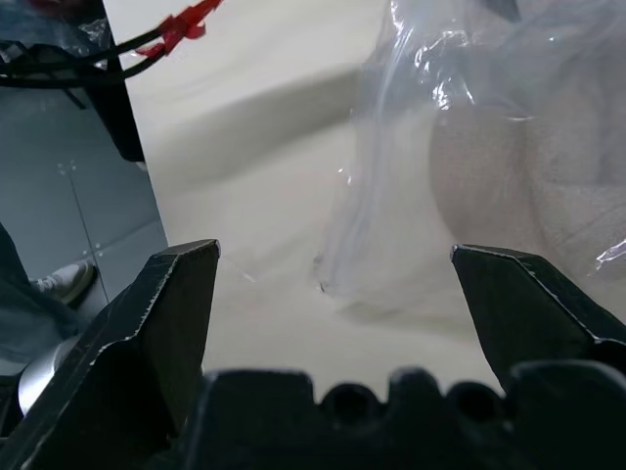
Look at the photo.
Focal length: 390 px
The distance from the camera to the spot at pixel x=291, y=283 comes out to 0.22 meters.
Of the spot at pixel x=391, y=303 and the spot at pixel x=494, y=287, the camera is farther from the spot at pixel x=391, y=303.
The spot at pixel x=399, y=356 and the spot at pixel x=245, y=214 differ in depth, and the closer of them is the spot at pixel x=399, y=356.
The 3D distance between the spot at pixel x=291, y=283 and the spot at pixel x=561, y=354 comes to 0.17 meters.
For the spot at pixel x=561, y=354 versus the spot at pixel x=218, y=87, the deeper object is the spot at pixel x=218, y=87.
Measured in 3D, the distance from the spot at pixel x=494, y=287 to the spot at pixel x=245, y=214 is 0.19 meters.
